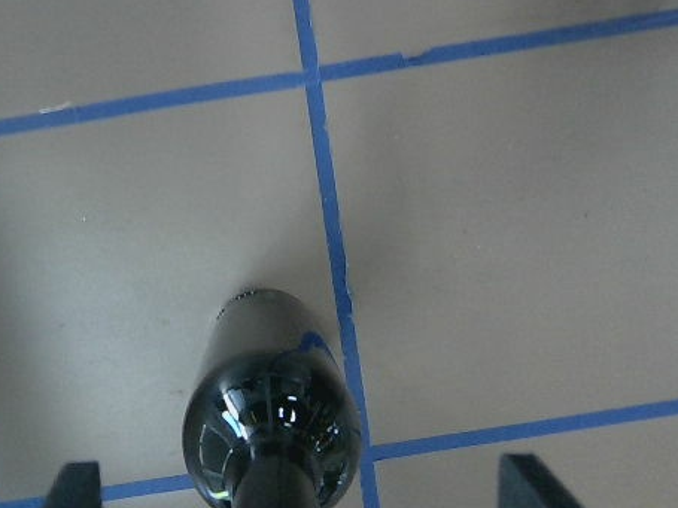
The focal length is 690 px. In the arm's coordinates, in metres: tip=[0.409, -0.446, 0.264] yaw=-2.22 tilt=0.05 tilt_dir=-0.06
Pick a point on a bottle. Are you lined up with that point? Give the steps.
Bottle: at (271, 408)
Spot straight below the gripper: (284, 358)
Offset right in the picture ~ -0.005 m
Offset up in the picture ~ -0.015 m
Picture right, in the arm's axes = (cos(yaw), sin(yaw)) = (cos(-2.22), sin(-2.22)) = (-0.605, -0.797)
Picture up, in the arm's axes = (-sin(yaw), cos(yaw)) = (0.797, -0.605)
Move = offset right * picture right + offset up * picture up = -0.005 * (-0.605, -0.797) + (-0.015) * (0.797, -0.605) = (-0.009, 0.013) m
New position = tip + move = (0.409, -0.446) + (-0.009, 0.013) = (0.400, -0.433) m
Length of the move = sqrt((-0.009)**2 + 0.013**2) = 0.016 m
Lined up (within 0.02 m)? 0.016 < 0.02, so yes
